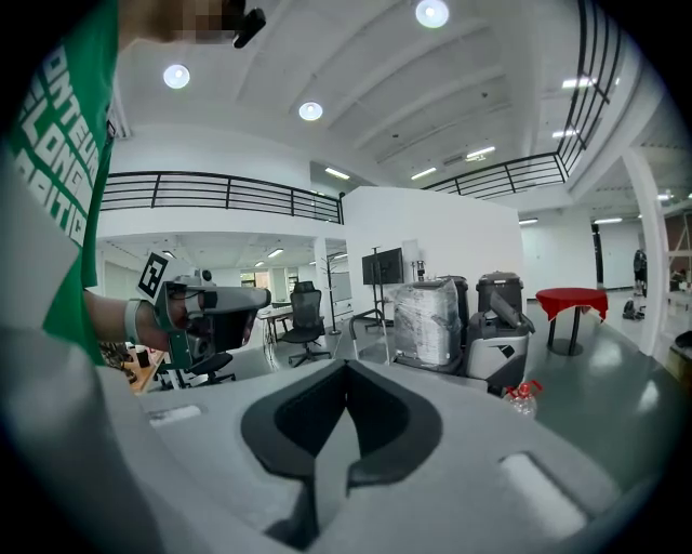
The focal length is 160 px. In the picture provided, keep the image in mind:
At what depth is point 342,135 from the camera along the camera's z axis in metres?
4.723

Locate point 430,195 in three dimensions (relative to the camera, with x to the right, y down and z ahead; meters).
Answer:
(1.617, -1.629, 2.798)

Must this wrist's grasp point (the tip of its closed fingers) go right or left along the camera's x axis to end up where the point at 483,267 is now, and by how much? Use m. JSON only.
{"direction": "right", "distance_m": 2.258}

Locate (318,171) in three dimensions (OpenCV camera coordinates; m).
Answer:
(-1.134, -4.149, 5.630)

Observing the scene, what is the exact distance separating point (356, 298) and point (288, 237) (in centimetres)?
235.4

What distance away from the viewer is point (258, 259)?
6.184 metres

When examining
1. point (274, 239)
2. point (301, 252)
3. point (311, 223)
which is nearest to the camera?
point (311, 223)

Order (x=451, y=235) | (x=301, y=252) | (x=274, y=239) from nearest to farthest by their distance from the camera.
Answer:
(x=451, y=235)
(x=274, y=239)
(x=301, y=252)

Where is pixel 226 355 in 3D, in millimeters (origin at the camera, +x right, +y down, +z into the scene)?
(-1457, 920, 1604)

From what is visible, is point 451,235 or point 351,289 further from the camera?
point 351,289

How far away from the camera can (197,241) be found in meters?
3.211

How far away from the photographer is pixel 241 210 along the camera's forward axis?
2759mm

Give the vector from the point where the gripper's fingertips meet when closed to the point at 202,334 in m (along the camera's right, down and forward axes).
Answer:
(-0.190, 0.023, 0.067)

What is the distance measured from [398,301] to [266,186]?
3745 mm

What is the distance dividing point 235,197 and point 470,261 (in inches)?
185.03

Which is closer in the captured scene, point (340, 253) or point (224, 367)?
point (224, 367)

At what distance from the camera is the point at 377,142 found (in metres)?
5.103

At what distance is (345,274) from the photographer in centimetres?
501.5

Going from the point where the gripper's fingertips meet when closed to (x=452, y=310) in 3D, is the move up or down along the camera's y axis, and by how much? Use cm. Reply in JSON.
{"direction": "down", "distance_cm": 25.9}

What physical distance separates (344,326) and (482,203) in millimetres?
3884

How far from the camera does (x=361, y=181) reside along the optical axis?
5671 millimetres

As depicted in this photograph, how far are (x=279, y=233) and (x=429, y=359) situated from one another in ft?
11.238

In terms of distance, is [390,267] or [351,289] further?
[351,289]

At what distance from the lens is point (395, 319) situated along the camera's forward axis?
1.787 m

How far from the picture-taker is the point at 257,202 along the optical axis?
313.1 cm

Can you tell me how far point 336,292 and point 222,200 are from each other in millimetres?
3647

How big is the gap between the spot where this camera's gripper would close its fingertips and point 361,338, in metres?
3.241
